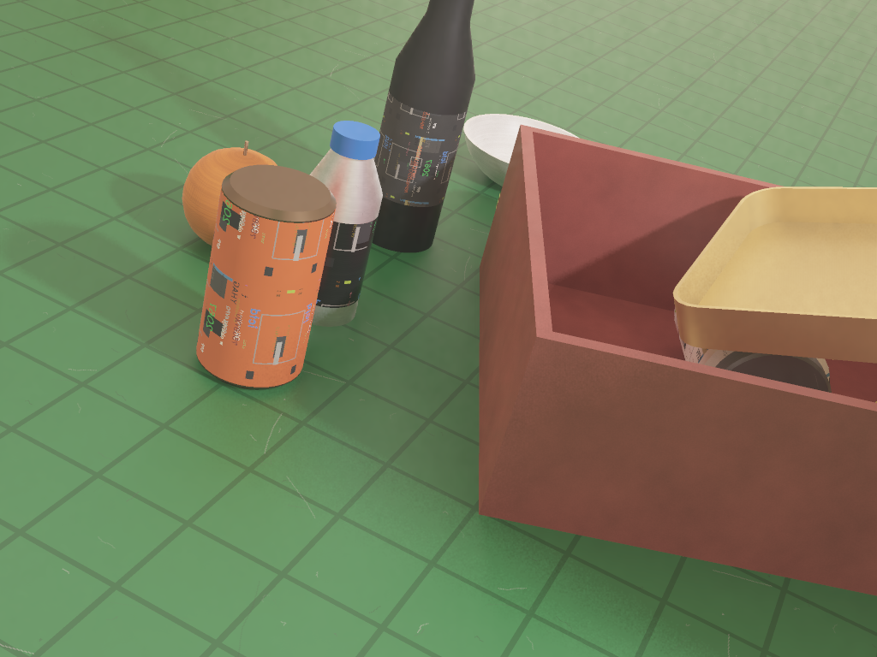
From where the camera stands, is pixel (600, 7) or the can near (264, 275) closer? Answer in a sentence.
Comparing pixel (600, 7) and the can near (264, 275), the smaller distance from the camera belongs to the can near (264, 275).
For this photo, is the bottle near (350, 219) or pixel (761, 462) closer to the camera? Answer in a sentence.
Of the bottle near (350, 219) and pixel (761, 462), nearest the camera position is pixel (761, 462).
camera to pixel (804, 567) distance pls
Answer in a sentence.
Pixel (804, 567) has a depth from the camera of 67.9 cm.
